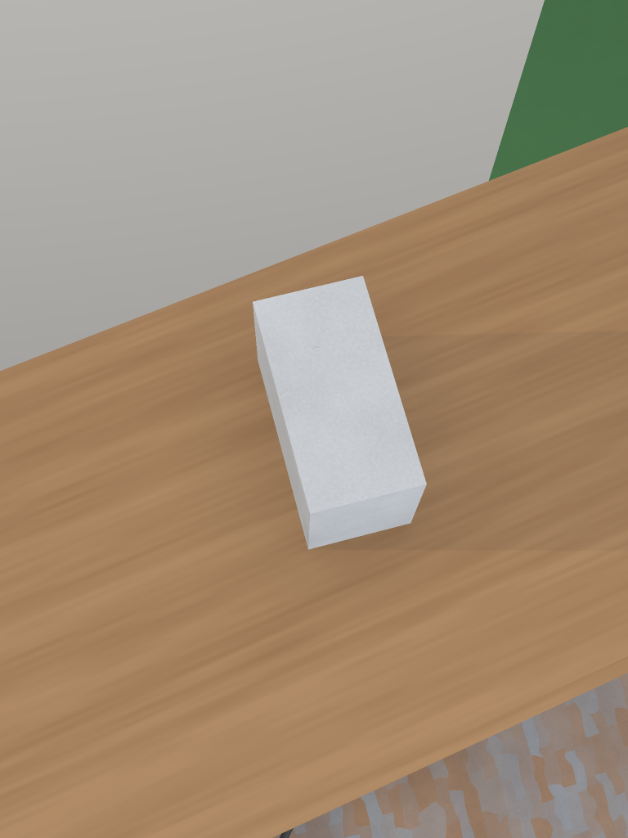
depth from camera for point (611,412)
around 34.4 centimetres
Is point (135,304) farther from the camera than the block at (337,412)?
yes
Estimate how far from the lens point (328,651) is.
around 32.1 centimetres
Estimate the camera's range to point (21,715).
around 31.4 centimetres
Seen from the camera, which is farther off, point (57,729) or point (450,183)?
point (450,183)
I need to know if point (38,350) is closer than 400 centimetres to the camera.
yes
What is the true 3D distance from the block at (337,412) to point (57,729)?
around 11.6 centimetres
